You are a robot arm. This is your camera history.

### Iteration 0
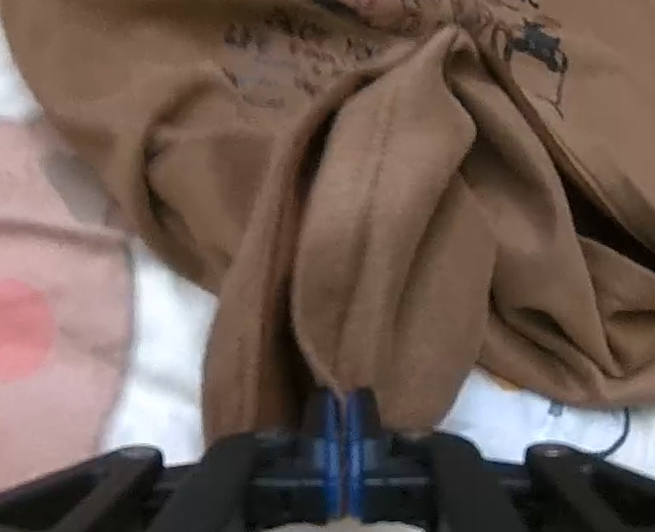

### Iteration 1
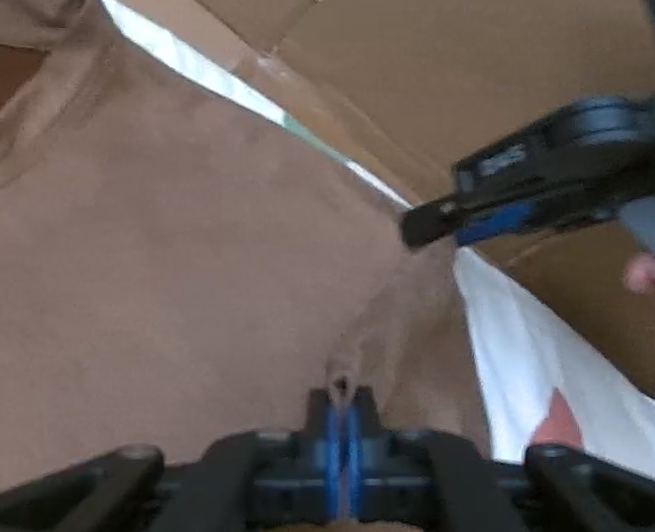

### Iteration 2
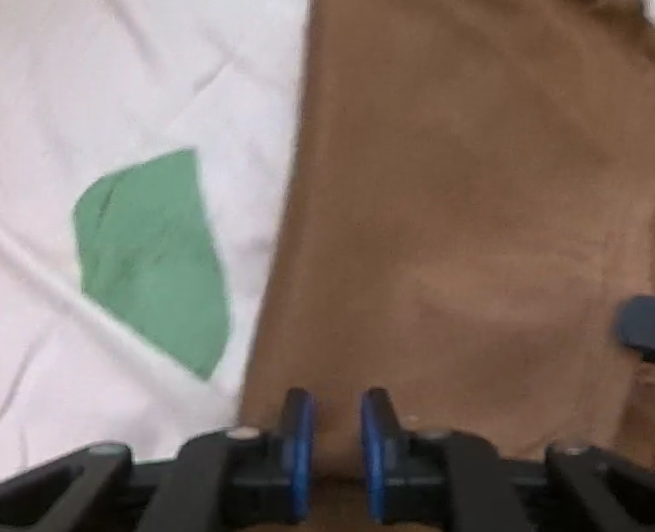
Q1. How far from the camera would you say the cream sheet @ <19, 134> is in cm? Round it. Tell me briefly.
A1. The cream sheet @ <19, 134> sits about 22 centimetres away.

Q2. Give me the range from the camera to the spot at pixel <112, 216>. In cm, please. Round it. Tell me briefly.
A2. 21 centimetres or so.

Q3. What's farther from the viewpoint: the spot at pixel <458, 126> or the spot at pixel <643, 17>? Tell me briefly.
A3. The spot at pixel <643, 17> is the more distant one.

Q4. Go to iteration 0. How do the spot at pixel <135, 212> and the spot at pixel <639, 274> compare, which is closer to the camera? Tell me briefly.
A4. The closer one is the spot at pixel <135, 212>.

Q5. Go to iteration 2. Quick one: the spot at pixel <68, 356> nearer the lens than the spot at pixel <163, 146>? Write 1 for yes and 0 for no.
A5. 1

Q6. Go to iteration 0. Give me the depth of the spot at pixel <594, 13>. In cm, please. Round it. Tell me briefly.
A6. 43 centimetres, roughly.

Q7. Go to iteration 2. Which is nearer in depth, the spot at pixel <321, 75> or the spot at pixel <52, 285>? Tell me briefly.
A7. The spot at pixel <52, 285> is closest.

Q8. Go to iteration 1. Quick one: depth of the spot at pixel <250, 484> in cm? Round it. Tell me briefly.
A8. The spot at pixel <250, 484> sits about 9 centimetres away.

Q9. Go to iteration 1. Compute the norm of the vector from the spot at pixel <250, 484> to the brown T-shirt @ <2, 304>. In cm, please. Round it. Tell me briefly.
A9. Estimated: 14 centimetres.

